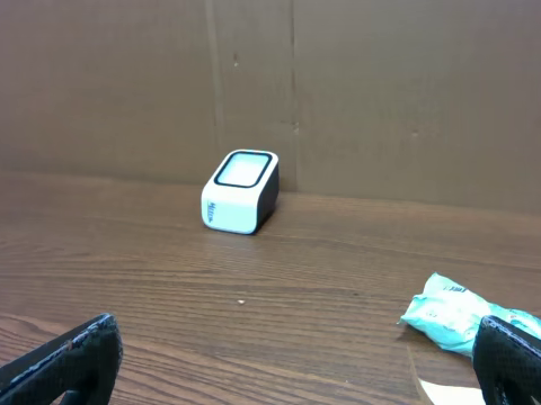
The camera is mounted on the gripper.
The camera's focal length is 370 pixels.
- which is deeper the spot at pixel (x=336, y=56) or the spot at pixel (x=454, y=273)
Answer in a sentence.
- I think the spot at pixel (x=336, y=56).
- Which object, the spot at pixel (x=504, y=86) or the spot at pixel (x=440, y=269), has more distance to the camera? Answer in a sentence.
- The spot at pixel (x=504, y=86) is the more distant one.
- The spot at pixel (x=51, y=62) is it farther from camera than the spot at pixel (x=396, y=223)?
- Yes
